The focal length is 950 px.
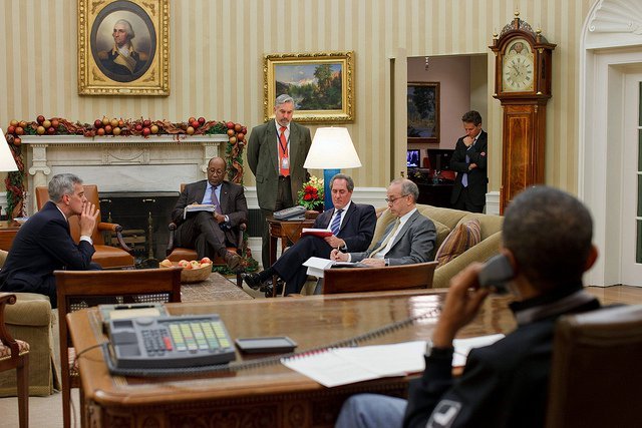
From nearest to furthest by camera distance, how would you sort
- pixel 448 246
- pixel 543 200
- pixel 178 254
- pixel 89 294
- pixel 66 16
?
1. pixel 543 200
2. pixel 89 294
3. pixel 448 246
4. pixel 178 254
5. pixel 66 16

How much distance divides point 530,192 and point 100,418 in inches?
44.7

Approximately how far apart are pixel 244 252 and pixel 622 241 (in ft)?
13.0

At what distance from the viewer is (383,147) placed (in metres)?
10.9

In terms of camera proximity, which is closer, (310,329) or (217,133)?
(310,329)

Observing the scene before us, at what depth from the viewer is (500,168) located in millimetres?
10234

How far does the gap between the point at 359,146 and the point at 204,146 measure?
5.83 feet

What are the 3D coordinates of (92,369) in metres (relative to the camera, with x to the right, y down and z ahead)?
(-0.58, 0.39, 2.42)

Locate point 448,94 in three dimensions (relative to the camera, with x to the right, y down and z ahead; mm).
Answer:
(2030, -1894, 15133)

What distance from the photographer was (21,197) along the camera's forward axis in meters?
9.94

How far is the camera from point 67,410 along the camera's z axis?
415 cm

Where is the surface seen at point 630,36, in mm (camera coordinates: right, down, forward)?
(2911, -1670, 8969)

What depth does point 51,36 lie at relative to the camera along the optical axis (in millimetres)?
10391

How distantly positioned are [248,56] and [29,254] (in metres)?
5.70

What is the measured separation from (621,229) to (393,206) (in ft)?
12.2

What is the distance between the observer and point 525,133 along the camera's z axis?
961 centimetres

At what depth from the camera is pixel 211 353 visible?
2432mm

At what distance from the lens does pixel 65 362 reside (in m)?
3.98

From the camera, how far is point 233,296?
19.9ft

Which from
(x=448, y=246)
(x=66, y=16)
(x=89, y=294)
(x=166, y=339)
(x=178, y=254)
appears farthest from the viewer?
(x=66, y=16)

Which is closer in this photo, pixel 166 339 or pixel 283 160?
pixel 166 339

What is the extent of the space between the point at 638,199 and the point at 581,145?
0.76 m

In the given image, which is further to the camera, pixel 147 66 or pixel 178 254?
pixel 147 66
